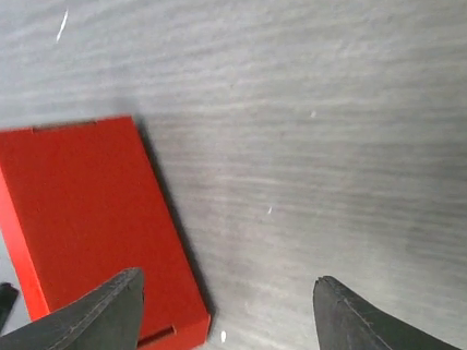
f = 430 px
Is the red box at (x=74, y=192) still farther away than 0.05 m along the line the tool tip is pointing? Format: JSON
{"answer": true}
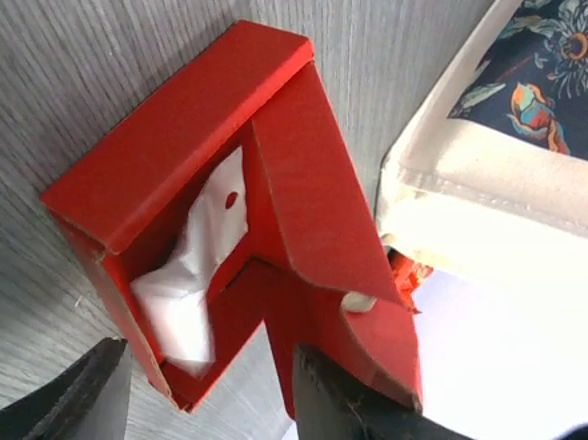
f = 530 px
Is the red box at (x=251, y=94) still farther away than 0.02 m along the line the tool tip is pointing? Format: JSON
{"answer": true}
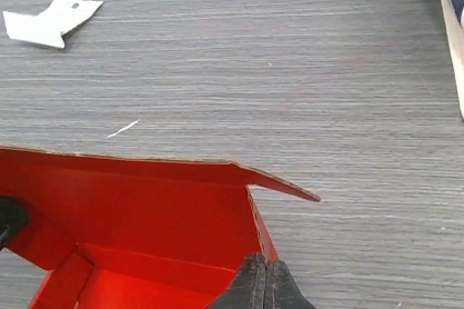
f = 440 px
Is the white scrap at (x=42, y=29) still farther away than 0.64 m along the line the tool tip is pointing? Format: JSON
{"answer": false}
